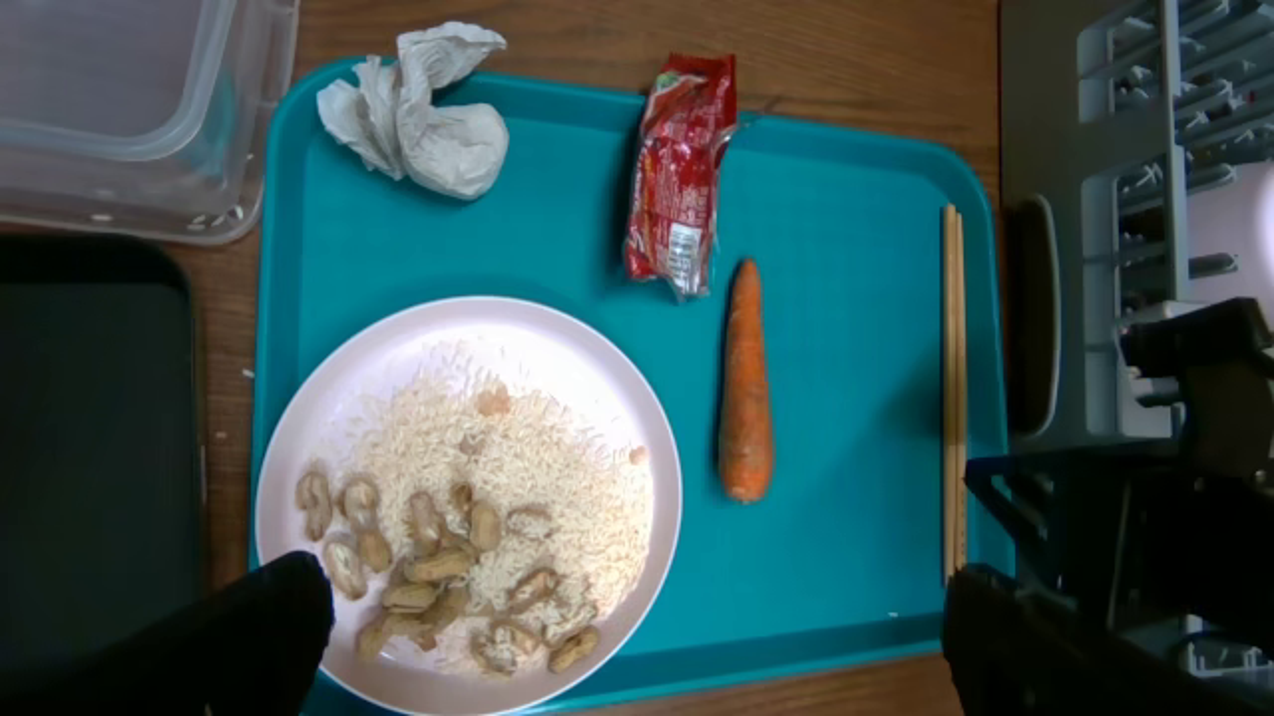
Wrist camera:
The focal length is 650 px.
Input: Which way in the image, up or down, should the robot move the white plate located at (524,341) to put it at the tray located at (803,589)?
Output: down
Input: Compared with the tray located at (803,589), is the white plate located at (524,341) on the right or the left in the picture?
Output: left
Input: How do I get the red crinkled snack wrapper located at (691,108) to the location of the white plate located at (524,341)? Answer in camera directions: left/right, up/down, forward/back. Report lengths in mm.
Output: 82 millimeters to the left; 122 millimeters down; 26 millimeters back
